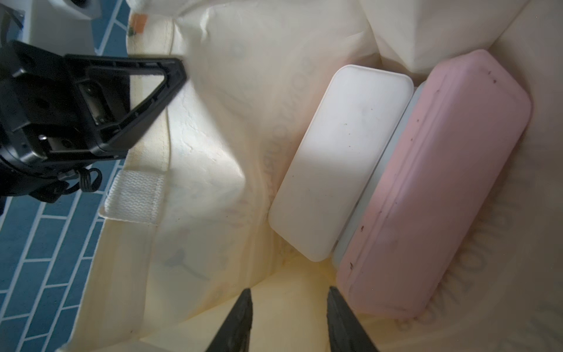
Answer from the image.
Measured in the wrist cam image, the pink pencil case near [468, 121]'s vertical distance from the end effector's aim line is 63 millimeters up.
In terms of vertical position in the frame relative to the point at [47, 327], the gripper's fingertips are further up.
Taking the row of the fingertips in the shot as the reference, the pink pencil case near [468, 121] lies above it.
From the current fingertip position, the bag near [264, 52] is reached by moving 18 millimeters left, 105 millimeters up and 144 millimeters forward.
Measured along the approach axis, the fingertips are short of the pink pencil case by 70 millimeters.
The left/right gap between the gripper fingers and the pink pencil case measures 120 millimeters right.
